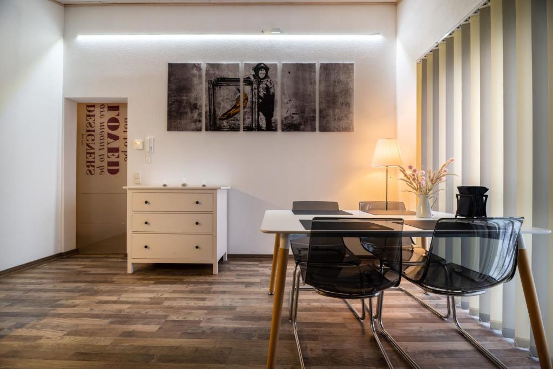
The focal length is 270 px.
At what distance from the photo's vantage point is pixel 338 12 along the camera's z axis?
3645 mm

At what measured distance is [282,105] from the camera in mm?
3639

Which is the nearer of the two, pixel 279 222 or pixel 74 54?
pixel 279 222

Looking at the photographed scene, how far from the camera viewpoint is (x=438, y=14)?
2633 mm

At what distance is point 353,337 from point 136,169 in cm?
332

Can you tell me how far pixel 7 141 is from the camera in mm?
3008

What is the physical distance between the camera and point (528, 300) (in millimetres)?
1403

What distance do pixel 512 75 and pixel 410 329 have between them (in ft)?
6.11

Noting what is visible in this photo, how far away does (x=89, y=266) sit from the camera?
3.31m

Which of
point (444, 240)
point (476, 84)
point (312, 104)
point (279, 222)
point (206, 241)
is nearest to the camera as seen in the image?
point (444, 240)

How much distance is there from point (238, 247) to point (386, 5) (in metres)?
3.86

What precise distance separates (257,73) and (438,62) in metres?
2.12

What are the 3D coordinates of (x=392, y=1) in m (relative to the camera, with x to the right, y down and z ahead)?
(1.57, -2.46, 3.62)

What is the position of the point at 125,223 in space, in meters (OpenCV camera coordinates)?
(-2.31, 0.59, 4.09)

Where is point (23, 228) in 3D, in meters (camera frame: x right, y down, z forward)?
(-3.00, 0.52, 3.19)

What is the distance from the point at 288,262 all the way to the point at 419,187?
211cm

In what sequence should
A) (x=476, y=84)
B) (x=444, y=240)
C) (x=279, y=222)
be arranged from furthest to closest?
1. (x=476, y=84)
2. (x=279, y=222)
3. (x=444, y=240)

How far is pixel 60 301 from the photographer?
2.29 m

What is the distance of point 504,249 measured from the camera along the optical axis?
53.4 inches

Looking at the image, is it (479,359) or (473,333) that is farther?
(473,333)

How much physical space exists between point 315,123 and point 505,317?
2709mm

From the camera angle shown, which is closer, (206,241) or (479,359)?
(479,359)

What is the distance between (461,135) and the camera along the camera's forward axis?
2279mm
